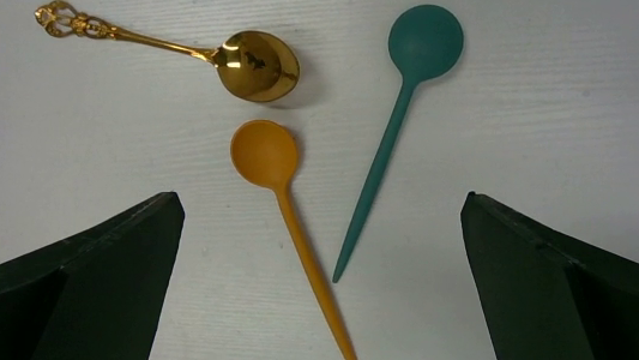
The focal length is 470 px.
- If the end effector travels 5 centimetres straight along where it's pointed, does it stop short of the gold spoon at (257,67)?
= yes
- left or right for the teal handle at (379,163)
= right
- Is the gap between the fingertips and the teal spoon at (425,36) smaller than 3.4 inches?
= no
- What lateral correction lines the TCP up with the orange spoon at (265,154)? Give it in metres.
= left: 0.033
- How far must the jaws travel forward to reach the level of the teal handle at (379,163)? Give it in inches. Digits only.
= 3.5
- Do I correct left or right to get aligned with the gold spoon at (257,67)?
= left
